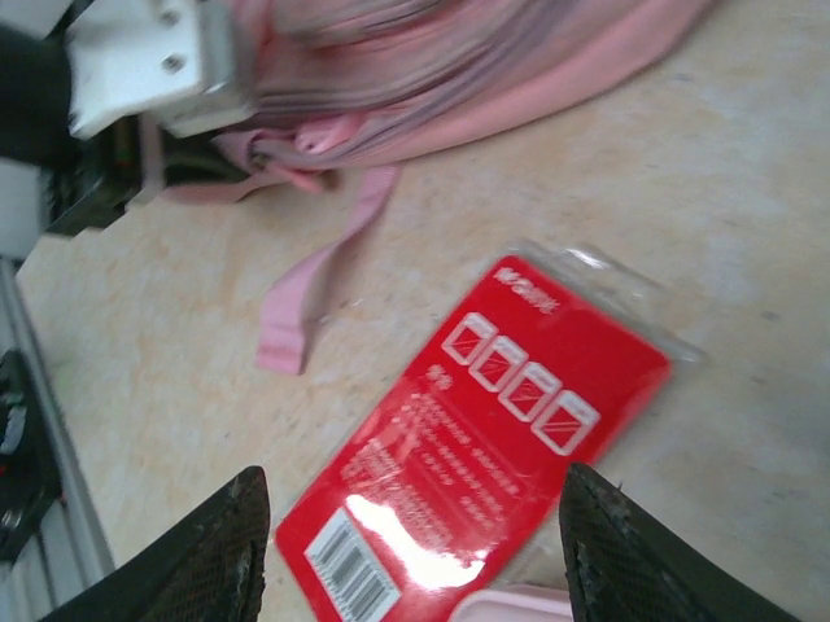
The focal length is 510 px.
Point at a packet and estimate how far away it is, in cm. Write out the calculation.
Location: (486, 434)
Edge pixels: (385, 397), (537, 528)
Apparent size = sqrt((537 - 385)**2 + (528 - 397)**2) = 201 px
Real size ~ 7.8 cm
Distance from the camera = focal length * real size / apparent size = 510 * 7.8 / 201 = 19.8 cm
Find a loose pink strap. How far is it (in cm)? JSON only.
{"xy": [289, 306], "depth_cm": 26.6}
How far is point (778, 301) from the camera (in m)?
0.153
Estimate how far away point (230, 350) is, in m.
0.296
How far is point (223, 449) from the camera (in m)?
0.271
